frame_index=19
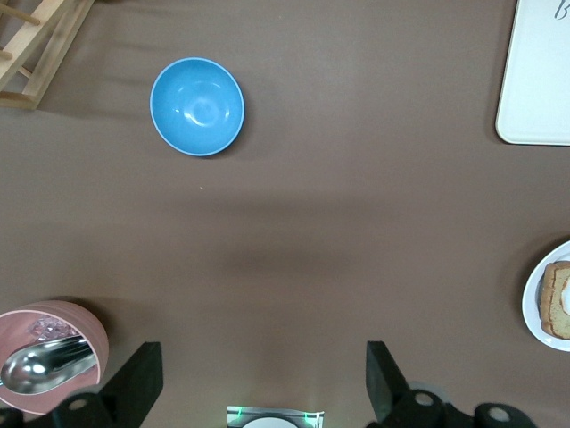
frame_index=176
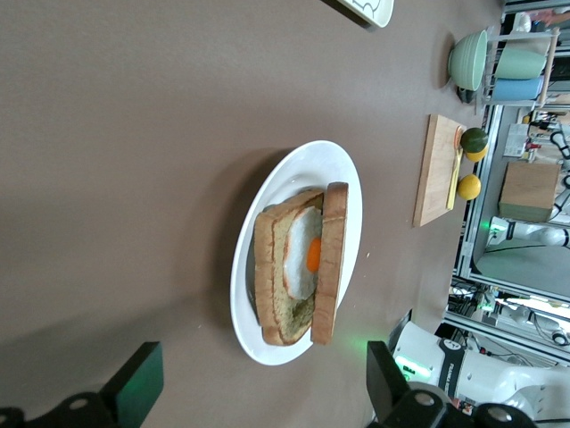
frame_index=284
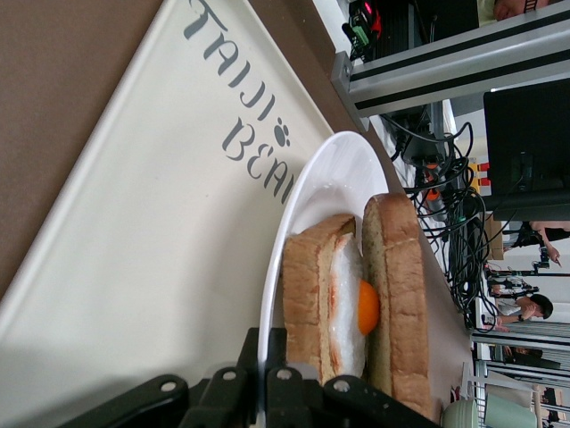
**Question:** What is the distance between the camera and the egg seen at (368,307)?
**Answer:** 19.2 cm

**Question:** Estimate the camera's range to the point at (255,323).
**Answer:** 19.3 cm

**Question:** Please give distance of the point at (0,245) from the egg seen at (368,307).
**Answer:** 16.5 cm

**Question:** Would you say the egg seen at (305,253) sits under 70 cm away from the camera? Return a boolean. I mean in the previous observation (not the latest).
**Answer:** true

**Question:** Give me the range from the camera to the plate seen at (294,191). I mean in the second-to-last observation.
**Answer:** 34.3 cm

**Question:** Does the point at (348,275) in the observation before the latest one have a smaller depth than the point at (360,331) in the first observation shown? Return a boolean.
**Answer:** true

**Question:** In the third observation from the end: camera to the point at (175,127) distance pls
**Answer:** 52.4 cm

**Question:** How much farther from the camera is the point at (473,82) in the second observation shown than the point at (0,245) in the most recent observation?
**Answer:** 64.0 cm

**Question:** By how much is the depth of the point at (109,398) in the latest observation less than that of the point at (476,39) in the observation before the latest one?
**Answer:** 59.5 cm

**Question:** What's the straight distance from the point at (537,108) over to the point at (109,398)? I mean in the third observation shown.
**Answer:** 87.3 cm

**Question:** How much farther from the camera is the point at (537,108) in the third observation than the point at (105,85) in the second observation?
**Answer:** 51.7 cm

